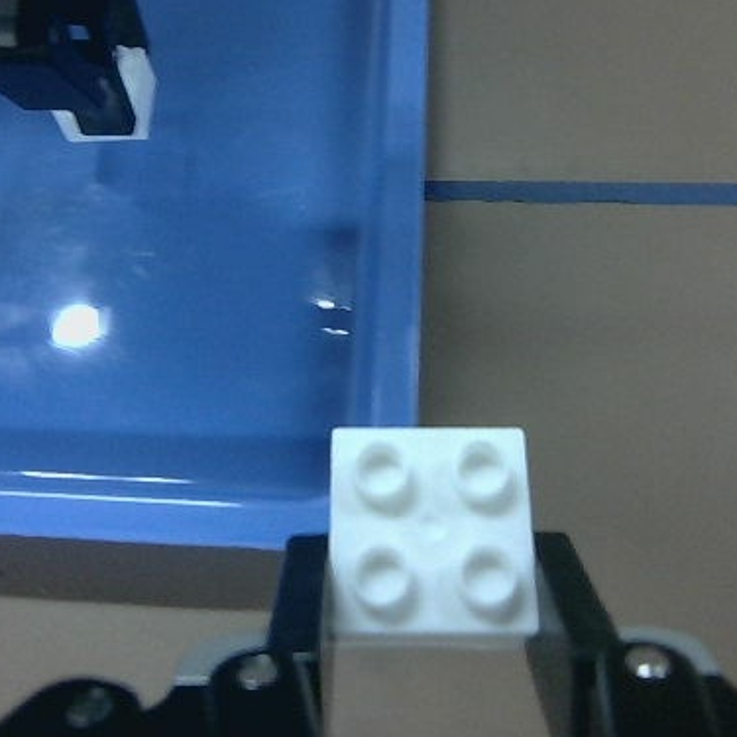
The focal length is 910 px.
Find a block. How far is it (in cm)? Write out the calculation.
Position in the image: (431, 541)
Edge pixels: (433, 429), (433, 635)
Apparent size = 635 - 429 = 206 px
Physical size: about 3.2 cm
Depth = focal length * physical size / apparent size = 910 * 3.2 / 206 = 14.1 cm
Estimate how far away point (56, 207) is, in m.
0.379
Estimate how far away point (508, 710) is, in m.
0.278
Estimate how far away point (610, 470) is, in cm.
30.9
